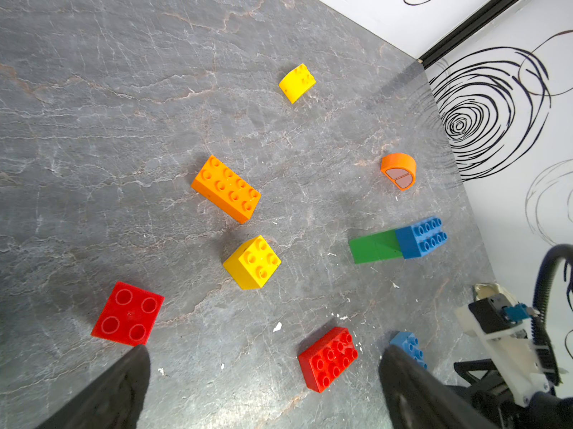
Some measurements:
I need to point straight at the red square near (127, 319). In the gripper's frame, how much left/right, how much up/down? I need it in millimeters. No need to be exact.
87 mm to the left, then 33 mm down
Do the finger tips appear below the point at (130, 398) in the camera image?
no
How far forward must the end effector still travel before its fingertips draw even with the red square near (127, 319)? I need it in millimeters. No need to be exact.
44 mm
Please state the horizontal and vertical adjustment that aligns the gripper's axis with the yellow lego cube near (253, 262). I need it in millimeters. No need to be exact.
11 mm to the left, then 36 mm down
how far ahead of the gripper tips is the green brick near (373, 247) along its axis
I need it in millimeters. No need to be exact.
193 mm
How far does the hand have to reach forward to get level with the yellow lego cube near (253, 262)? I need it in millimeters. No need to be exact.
103 mm
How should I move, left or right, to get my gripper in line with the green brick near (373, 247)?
right
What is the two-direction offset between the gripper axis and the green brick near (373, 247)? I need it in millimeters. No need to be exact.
136 mm to the right, then 82 mm down
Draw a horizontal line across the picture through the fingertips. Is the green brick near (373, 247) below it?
no
